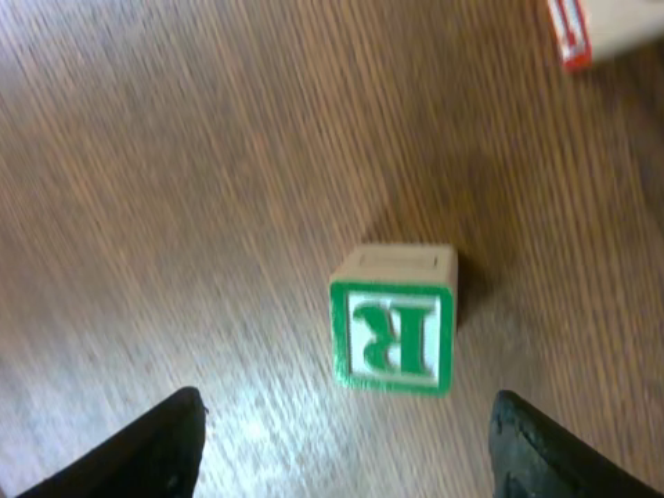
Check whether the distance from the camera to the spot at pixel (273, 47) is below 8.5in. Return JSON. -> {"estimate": true}
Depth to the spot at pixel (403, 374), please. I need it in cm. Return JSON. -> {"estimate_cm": 11.1}
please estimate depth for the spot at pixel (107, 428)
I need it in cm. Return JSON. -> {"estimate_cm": 19.3}
